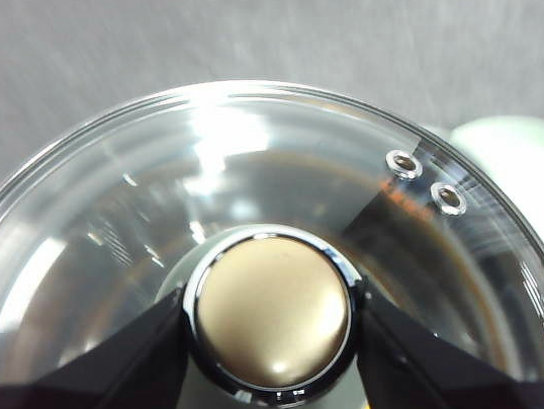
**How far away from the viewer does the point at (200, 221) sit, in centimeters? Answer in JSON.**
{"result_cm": 18.7}

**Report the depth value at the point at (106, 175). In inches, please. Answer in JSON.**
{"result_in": 7.1}

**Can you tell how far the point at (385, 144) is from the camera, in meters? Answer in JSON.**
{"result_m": 0.190}

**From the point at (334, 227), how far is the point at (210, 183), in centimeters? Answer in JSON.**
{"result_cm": 5.4}

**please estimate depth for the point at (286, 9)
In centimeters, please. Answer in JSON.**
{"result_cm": 48.1}

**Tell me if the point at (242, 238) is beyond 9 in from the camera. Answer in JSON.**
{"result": false}

